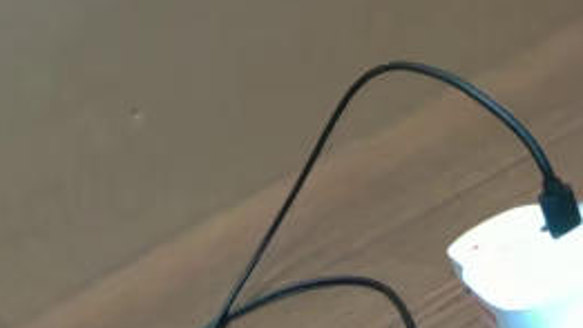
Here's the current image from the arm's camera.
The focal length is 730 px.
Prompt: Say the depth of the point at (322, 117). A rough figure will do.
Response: approx. 641 millimetres

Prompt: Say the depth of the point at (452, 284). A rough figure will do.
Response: approx. 415 millimetres

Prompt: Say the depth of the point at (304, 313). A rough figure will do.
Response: approx. 453 millimetres

